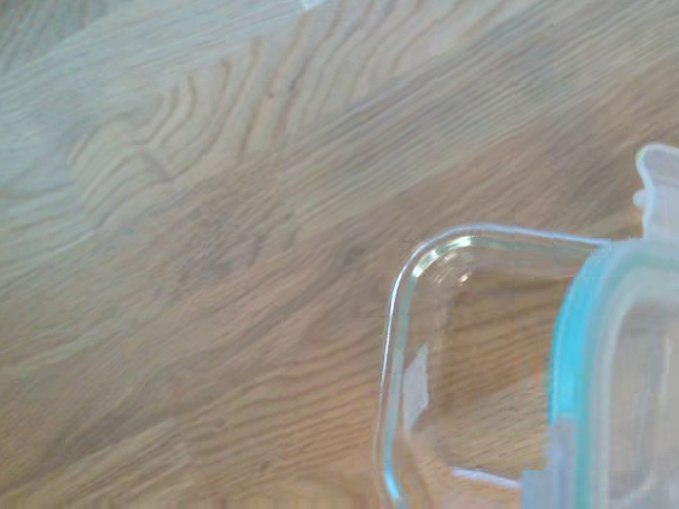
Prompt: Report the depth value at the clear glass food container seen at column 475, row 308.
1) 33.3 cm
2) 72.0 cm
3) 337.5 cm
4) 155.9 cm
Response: 1) 33.3 cm

